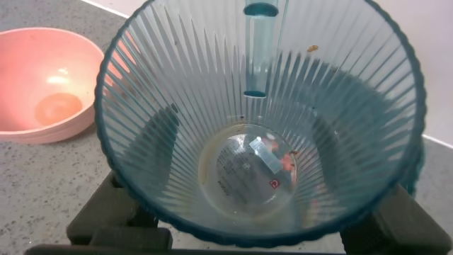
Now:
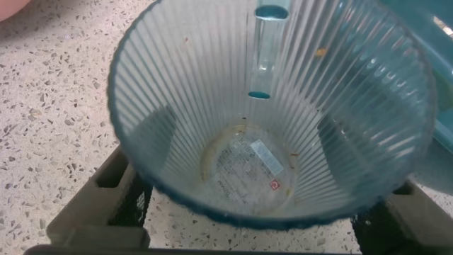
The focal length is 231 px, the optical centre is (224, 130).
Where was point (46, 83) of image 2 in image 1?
[98, 161]
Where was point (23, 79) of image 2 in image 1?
[86, 160]
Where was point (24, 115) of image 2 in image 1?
[86, 180]
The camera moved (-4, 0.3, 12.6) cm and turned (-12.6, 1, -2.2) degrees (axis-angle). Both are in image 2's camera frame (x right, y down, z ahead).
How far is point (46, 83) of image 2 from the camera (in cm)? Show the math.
Match in image 1: (98, 161)
Lens distortion: small
Corrected for the turn = (98, 161) rotated by (12.6, -1, 2.2) degrees = (93, 105)
Shift in x = 93 - 46 = 47 px
Pixels from centre = 93 - 224 = -131 px
Depth = (focal length * move right - pixels from centre * move ahead) / shift = (231 * (-4) - (-131) * 12.6) / 47 = (-924 - (-1650.6)) / 47 = 726.6 / 47 = 15.5 cm
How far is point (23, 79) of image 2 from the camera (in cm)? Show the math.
Match in image 1: (86, 160)
Lens distortion: small
Corrected for the turn = (86, 160) rotated by (12.6, -1, 2.2) degrees = (81, 104)
Shift in x = 81 - 23 = 58 px
Pixels from centre = 81 - 224 = -143 px
Depth = (focal length * move right - pixels from centre * move ahead) / shift = (231 * (-4) - (-143) * 12.6) / 58 = (-924 - (-1801.8)) / 58 = 877.8 / 58 = 15.1 cm
